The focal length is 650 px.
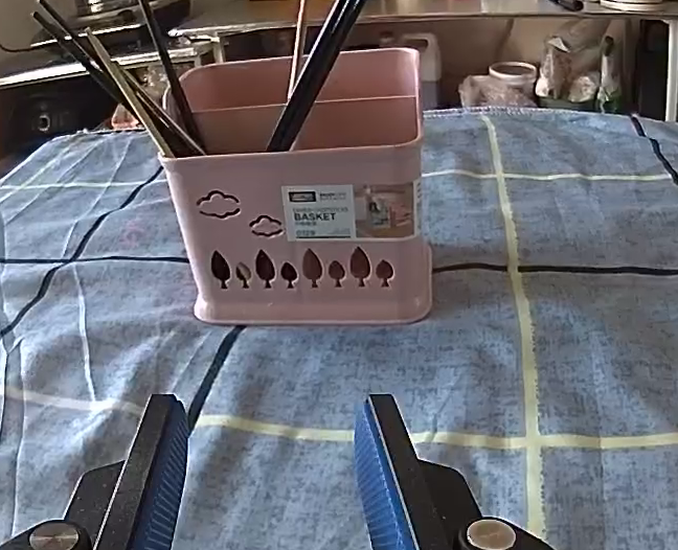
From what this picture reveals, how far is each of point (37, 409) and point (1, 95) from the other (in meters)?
1.547

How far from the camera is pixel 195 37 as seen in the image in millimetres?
1325

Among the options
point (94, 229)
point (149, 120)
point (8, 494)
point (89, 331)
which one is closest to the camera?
point (8, 494)

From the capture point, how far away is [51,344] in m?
0.374

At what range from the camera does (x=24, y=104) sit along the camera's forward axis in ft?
5.213

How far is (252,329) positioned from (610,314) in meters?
0.212

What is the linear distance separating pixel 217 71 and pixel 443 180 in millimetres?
221

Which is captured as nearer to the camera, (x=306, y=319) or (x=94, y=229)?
(x=306, y=319)

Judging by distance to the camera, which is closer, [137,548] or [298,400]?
[137,548]

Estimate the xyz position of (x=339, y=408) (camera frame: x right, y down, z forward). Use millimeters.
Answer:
(1, 67, 320)

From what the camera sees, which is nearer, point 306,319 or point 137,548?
point 137,548

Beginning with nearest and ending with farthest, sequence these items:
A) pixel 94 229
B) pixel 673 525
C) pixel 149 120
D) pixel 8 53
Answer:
pixel 673 525
pixel 149 120
pixel 94 229
pixel 8 53

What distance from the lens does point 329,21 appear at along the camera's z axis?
0.941 feet

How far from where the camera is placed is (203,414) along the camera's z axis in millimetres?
321

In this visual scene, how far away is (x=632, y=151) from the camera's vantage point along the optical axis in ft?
1.829

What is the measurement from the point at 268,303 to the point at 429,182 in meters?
0.214

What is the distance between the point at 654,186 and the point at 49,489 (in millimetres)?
493

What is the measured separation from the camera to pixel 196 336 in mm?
378

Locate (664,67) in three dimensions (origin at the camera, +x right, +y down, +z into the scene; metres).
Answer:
(0.804, -0.489, 1.367)

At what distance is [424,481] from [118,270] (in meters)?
0.397

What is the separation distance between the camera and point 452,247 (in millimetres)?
442

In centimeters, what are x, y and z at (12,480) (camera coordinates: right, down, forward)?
(-16.1, 10.5, 28.2)

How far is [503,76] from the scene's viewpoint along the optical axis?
155.7 centimetres
